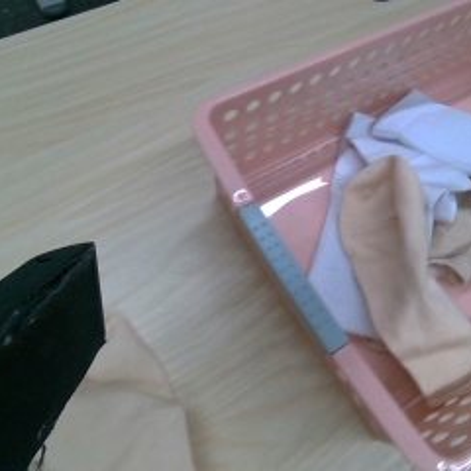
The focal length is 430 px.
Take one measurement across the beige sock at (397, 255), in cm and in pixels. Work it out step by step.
True span ≈ 14.3 cm
Edge pixels: (362, 171), (456, 395)
Span in pixels = √((456 − 362)² + (395 − 171)²) = 243 px
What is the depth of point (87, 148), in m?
0.307
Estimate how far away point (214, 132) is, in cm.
24.5
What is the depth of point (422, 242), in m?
0.233
